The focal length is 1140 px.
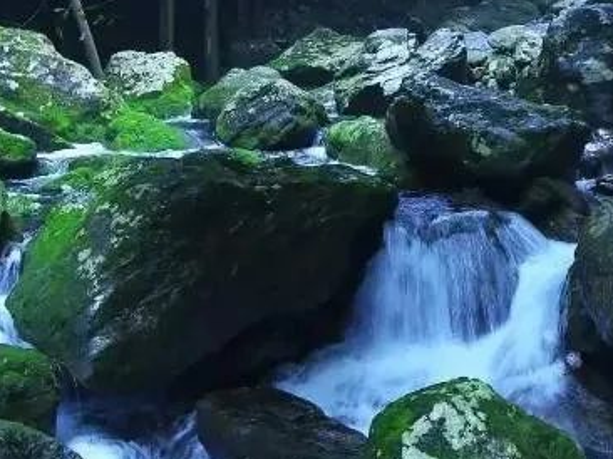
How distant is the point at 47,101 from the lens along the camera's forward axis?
1574 centimetres

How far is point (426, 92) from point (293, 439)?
4.73m

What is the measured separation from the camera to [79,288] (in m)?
8.71

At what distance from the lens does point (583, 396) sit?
8.69 metres

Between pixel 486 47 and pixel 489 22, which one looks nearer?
pixel 486 47

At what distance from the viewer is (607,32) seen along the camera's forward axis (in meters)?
13.4

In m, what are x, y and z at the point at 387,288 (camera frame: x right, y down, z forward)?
(0.72, 0.53, 10.08)

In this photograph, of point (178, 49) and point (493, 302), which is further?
point (178, 49)

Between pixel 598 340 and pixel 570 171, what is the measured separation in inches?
129

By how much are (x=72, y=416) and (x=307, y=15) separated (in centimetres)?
2158

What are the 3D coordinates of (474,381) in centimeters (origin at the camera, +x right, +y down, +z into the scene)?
(97, 87, 651)

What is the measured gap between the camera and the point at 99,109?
16094 millimetres

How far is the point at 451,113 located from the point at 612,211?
3110mm

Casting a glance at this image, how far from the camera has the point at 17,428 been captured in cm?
709

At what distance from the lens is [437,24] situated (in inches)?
1126

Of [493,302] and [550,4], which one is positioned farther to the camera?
[550,4]

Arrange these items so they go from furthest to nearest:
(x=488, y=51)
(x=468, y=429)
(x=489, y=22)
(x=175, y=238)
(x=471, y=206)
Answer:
(x=489, y=22), (x=488, y=51), (x=471, y=206), (x=175, y=238), (x=468, y=429)

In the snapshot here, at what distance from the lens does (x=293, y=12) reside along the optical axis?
95.1 ft

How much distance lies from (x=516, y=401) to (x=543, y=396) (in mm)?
214

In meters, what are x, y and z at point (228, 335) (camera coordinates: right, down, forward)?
(-0.61, 0.83, 8.85)

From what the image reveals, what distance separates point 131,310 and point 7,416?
4.04 feet

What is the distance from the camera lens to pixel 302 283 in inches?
369

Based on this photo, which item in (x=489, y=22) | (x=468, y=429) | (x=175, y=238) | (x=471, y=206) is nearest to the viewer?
(x=468, y=429)
